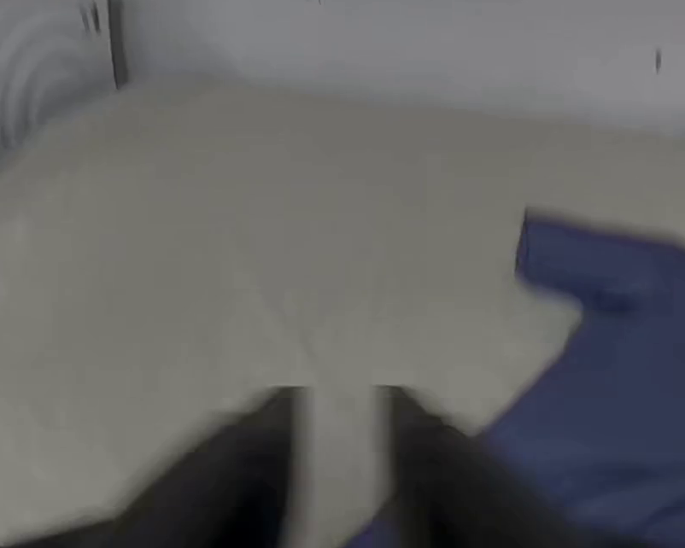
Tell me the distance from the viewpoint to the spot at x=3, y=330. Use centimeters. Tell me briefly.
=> The depth of the spot at x=3, y=330 is 43.0 cm.
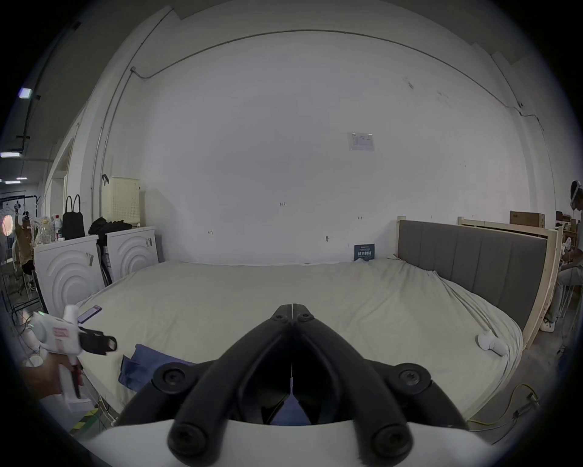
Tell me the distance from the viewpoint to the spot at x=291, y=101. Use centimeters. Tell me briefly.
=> The depth of the spot at x=291, y=101 is 123.4 cm.
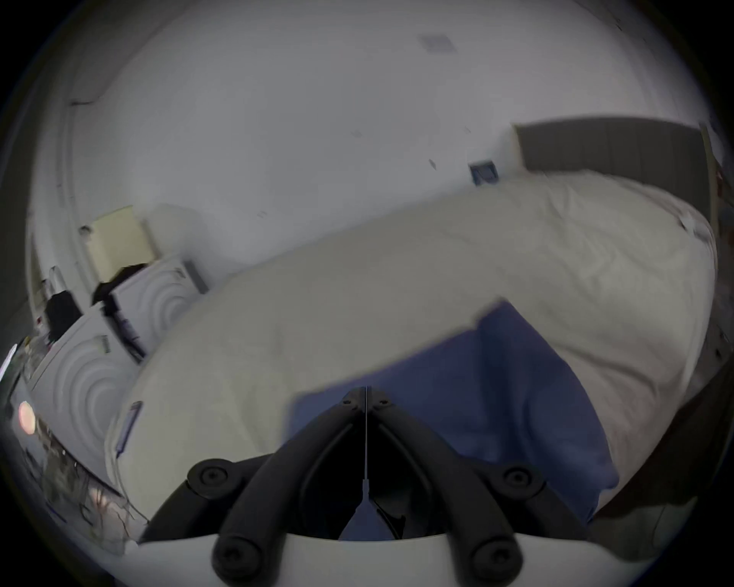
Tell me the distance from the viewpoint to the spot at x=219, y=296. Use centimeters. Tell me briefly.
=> The depth of the spot at x=219, y=296 is 73.5 cm.
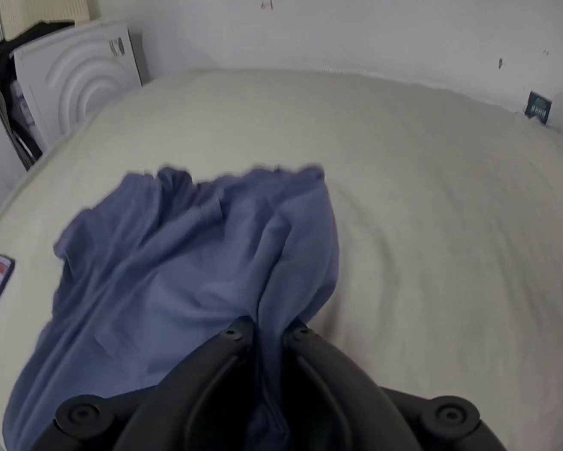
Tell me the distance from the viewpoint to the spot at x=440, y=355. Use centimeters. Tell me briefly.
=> The depth of the spot at x=440, y=355 is 15.2 cm.
